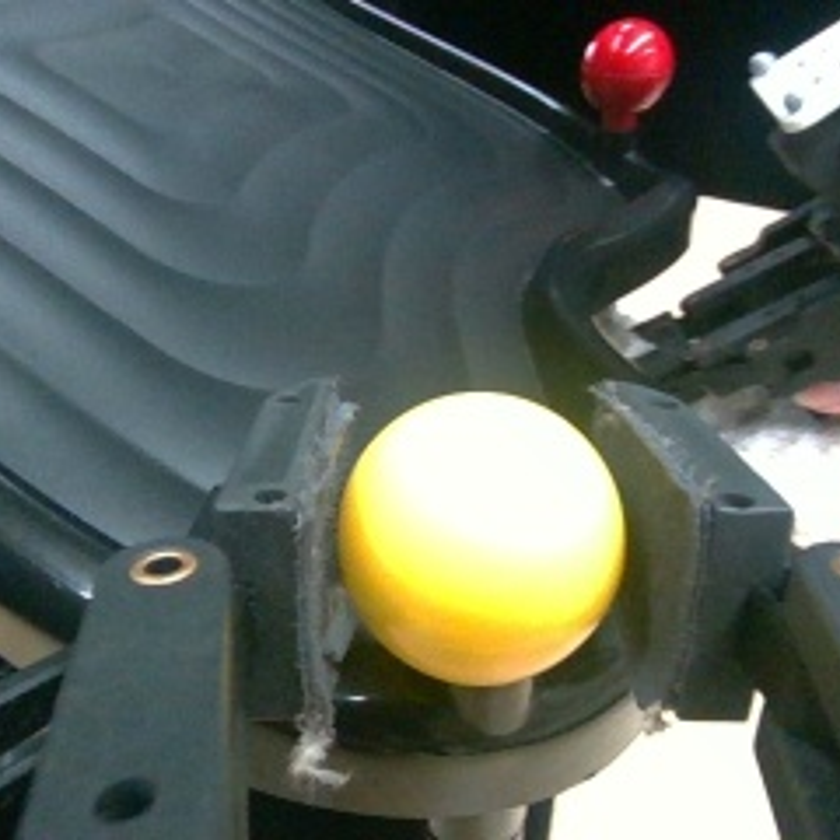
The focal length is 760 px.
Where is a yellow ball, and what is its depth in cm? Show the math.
Location: (481, 533)
Edges: (416, 407), (546, 666)
Apparent size = √((546 − 416)² + (666 − 407)²) = 290 px
True size ≈ 3.4 cm
Distance from the camera = focal length × true size / apparent size = 760 × 3.4 / 290 = 8.9 cm
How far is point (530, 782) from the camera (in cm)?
12.4
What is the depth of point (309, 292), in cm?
20.2
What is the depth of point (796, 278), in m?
0.263
